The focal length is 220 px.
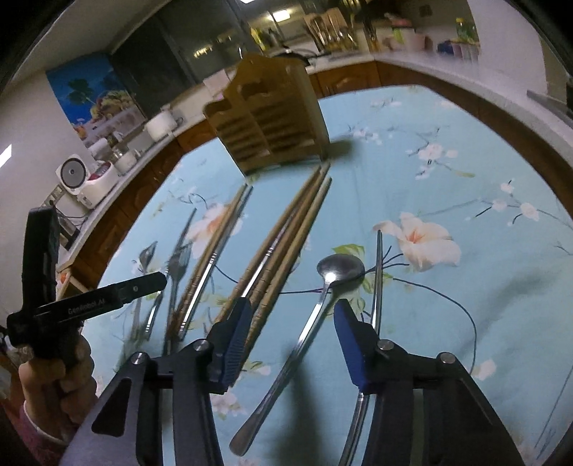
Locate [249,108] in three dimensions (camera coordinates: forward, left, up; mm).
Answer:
(243, 55, 179)

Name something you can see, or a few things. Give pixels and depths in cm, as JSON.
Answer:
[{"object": "wooden holder", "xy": [271, 118], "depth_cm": 25.1}, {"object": "spoon", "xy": [336, 272], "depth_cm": 16.4}]

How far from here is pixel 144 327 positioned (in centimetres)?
21.2

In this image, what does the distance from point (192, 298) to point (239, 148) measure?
222mm

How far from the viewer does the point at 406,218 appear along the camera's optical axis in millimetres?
172

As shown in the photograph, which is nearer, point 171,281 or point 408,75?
point 171,281

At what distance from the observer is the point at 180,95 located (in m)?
1.50

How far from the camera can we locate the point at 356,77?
3.056 ft

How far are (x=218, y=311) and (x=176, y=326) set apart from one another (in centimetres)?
5.6

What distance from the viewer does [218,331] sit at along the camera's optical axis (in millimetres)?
88

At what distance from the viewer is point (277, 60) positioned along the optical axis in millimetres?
227

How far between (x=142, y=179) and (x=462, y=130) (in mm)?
1423

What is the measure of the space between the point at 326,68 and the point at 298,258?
1244mm

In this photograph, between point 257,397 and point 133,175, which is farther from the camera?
point 133,175

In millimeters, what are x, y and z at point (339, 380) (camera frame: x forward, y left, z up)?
(116, -30, -83)

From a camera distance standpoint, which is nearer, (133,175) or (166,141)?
(133,175)

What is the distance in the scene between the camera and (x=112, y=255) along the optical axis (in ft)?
2.71

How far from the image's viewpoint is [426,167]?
7.85 inches
